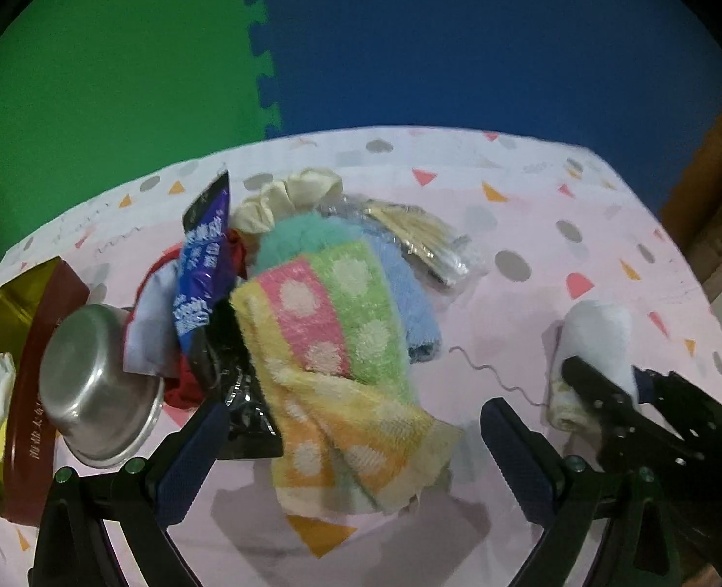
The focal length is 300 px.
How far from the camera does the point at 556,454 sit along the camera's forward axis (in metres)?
0.066

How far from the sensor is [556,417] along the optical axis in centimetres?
14.0

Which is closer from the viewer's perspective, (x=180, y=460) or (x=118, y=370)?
(x=180, y=460)

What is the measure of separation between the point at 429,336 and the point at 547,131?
454mm

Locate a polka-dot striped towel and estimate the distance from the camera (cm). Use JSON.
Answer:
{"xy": [338, 343], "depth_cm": 11.8}

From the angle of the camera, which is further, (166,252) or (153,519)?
(166,252)

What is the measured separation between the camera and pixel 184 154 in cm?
32.6

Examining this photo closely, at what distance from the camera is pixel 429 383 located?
0.535 feet

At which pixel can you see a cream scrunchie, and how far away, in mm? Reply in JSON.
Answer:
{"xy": [289, 192], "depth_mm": 189}

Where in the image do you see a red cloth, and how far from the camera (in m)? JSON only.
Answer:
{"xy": [187, 387], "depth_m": 0.133}

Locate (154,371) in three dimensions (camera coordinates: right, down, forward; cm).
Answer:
(-10.7, 3.9, 12.6)

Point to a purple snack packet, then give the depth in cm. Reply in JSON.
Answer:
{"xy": [204, 270], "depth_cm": 13.9}

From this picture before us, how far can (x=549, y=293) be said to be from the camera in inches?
7.96

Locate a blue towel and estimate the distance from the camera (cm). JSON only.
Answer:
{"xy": [409, 294], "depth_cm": 16.7}

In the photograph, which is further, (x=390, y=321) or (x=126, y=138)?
(x=126, y=138)

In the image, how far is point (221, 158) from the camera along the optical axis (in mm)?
319

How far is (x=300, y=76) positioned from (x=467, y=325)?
0.338m

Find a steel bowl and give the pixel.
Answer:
(94,387)

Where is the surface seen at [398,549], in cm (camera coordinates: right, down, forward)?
(2.0, 12.6, 10.8)

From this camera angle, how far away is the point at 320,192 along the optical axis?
19.6cm

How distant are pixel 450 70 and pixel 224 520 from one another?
489 millimetres

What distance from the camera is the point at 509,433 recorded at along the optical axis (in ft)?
0.269

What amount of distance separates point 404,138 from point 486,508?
0.373m
